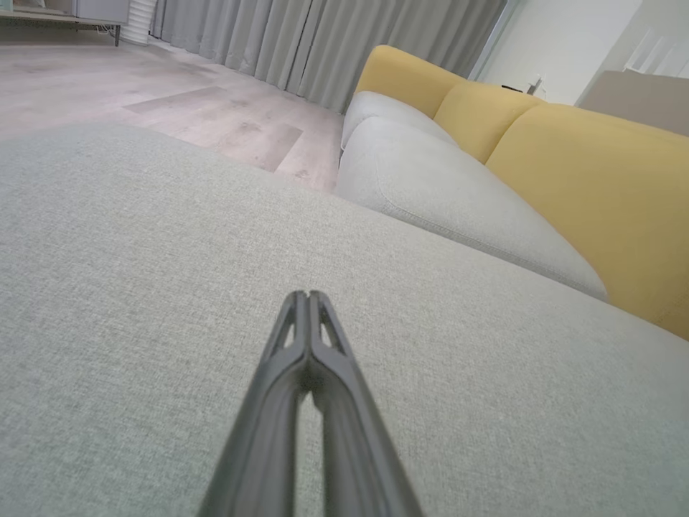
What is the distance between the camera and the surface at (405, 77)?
2.61 m.
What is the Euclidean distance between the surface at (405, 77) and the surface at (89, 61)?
2.02 m.
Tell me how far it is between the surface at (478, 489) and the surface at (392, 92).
2.84 m.
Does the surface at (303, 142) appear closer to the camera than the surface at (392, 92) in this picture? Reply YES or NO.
YES.
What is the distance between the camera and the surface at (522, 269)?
0.50 m.
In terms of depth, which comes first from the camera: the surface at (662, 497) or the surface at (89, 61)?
The surface at (662, 497).
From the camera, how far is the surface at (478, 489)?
0.18 m.
